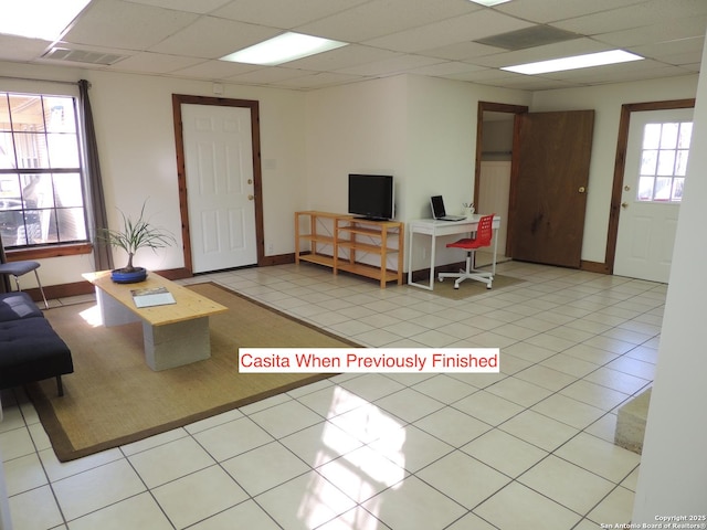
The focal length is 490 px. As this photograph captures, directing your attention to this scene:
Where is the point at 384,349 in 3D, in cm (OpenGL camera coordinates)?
(24, -65, -377)

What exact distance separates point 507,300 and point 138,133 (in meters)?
4.46

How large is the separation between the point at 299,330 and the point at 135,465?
6.43 ft

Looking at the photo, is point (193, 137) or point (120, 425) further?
point (193, 137)

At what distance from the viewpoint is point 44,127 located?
5.01m

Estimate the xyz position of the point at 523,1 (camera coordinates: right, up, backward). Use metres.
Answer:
(0.99, 1.54, -2.86)

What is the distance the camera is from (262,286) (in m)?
5.73

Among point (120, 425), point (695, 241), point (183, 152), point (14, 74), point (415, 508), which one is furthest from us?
point (183, 152)

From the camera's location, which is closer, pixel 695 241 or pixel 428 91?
pixel 695 241

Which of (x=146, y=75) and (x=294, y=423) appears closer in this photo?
(x=294, y=423)

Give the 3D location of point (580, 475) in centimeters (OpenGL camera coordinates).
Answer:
(107, -100, -232)

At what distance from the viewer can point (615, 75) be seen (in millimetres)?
5441

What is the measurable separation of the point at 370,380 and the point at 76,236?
3.90 metres

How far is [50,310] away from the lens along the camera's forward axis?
4.79 meters

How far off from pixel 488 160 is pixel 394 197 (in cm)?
285

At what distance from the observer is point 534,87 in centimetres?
644

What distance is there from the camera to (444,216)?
5.80 meters

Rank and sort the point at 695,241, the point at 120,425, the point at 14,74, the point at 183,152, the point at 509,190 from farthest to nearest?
the point at 509,190 > the point at 183,152 > the point at 14,74 > the point at 120,425 > the point at 695,241

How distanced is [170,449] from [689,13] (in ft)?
13.1

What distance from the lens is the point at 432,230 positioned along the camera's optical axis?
17.7ft

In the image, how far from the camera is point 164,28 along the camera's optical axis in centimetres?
343

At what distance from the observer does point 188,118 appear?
19.1 ft

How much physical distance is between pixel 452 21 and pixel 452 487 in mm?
2834
